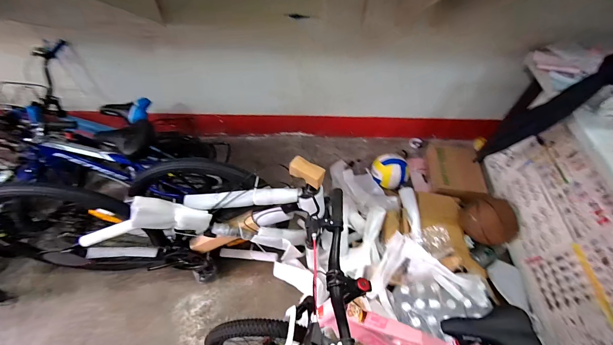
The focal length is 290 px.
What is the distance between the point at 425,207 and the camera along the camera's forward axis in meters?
1.621

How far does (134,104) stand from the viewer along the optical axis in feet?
4.391

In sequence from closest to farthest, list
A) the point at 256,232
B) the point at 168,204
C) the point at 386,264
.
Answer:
1. the point at 168,204
2. the point at 256,232
3. the point at 386,264

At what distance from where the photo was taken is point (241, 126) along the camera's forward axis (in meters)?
1.845

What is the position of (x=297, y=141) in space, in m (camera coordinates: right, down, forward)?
(-0.054, -0.189, 1.781)

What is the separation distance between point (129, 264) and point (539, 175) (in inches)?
74.44

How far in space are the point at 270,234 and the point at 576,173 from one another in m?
1.231

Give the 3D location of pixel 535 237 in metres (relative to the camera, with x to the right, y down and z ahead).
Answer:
(1.061, 0.299, 1.352)

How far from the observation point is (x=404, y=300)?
1227mm

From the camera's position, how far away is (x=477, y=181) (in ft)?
5.582

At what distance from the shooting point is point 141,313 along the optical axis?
4.269 ft

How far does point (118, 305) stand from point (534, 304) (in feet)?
6.239

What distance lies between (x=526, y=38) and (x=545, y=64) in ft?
0.918

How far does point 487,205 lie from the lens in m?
1.411

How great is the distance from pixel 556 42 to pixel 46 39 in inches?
89.64

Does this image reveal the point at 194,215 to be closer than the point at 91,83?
Yes

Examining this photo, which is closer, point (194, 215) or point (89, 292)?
point (194, 215)

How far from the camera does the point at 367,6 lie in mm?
1208

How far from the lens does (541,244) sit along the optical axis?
131.3 cm

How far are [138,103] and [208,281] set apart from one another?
89.7cm

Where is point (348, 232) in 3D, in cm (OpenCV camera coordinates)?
(20.4, 29.5, 142.3)

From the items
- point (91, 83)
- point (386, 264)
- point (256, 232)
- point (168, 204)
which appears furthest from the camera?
point (91, 83)

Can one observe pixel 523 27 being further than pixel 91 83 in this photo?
No
